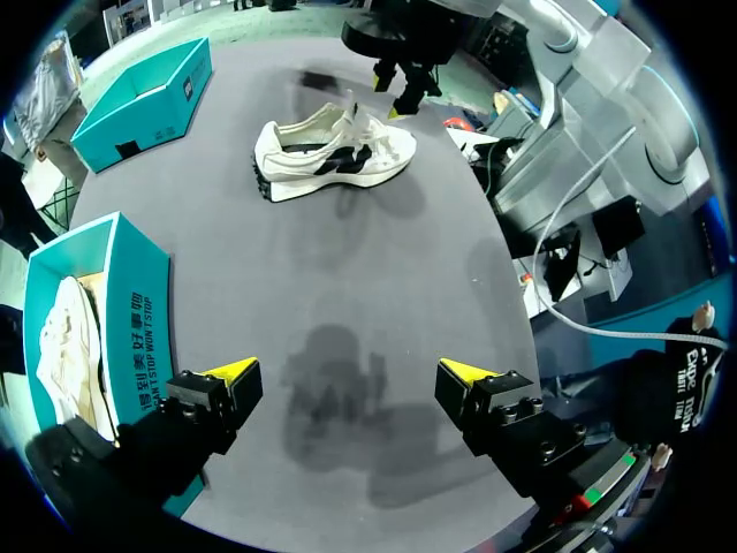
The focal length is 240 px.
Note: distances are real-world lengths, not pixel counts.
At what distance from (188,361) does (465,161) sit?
2.174 ft

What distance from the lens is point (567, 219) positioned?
1.878 ft

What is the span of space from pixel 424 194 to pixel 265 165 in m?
0.283

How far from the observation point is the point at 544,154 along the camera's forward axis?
51.0 cm

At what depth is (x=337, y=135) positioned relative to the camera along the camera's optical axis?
0.301 metres

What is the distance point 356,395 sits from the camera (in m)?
0.301

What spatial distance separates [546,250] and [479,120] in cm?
195.3

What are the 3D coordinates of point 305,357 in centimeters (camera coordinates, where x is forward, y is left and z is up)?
(30.3, 7.2, -10.8)

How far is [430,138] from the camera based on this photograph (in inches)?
19.18

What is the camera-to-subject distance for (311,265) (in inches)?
13.48

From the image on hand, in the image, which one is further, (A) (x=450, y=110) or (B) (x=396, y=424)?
(A) (x=450, y=110)

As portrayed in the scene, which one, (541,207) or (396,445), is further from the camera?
(541,207)

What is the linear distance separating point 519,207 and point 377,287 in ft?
2.190

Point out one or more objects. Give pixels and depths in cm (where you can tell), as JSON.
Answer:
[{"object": "shoebox", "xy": [141, 312]}, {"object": "shoe", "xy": [334, 156], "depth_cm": 31.9}]

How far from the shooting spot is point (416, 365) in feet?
1.084

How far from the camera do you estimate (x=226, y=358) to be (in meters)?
0.278

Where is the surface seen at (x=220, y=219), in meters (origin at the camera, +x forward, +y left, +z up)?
(0.331, 0.220, 0.089)

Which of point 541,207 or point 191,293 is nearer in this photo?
point 191,293
